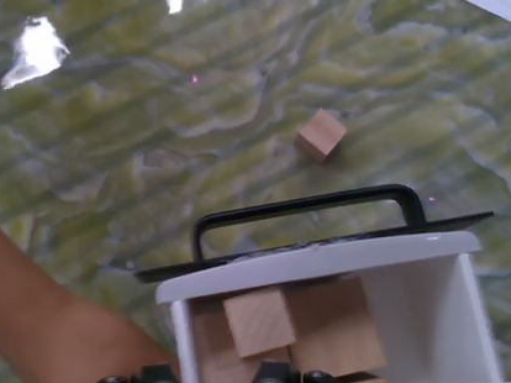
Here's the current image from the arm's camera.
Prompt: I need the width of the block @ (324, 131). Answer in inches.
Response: 1.2 in

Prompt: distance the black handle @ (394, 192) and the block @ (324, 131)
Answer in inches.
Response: 3.3 in

